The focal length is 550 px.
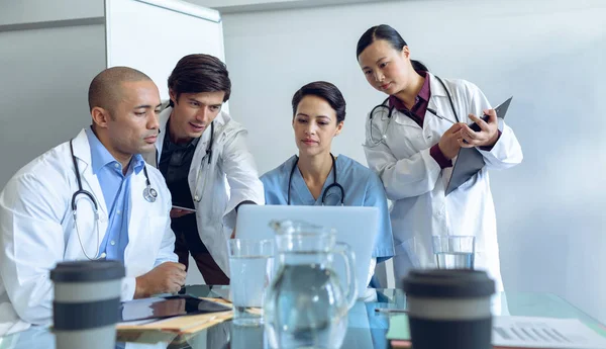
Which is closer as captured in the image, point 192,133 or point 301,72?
point 192,133

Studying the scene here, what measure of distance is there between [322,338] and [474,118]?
4.34 feet

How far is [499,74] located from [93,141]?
82.2 inches

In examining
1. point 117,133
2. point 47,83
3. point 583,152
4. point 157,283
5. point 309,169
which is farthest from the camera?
point 47,83

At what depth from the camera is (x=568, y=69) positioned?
9.16 feet

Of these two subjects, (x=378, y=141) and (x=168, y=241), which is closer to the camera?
(x=168, y=241)

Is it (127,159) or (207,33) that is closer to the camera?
(127,159)

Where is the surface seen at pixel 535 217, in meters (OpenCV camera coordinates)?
(1.19, 0.22, 2.82)

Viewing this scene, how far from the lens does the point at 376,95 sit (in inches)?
119

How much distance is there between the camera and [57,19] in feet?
10.8

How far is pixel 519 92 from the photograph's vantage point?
2.84 m

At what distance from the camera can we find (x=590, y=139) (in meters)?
2.77

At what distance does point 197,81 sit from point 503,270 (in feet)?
6.03

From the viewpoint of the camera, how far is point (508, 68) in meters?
2.85

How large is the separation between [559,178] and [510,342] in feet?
7.10

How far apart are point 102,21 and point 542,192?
104 inches

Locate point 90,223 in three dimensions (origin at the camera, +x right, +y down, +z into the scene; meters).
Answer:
(-0.57, 0.13, 1.49)

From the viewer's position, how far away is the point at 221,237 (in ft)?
7.22

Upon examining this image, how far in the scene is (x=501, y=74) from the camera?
2861 millimetres

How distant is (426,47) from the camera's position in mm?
2938

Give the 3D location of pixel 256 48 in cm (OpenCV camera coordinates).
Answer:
(-27, -72, 316)

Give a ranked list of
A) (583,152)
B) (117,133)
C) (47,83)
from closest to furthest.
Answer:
(117,133), (583,152), (47,83)

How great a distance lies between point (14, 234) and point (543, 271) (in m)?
2.45
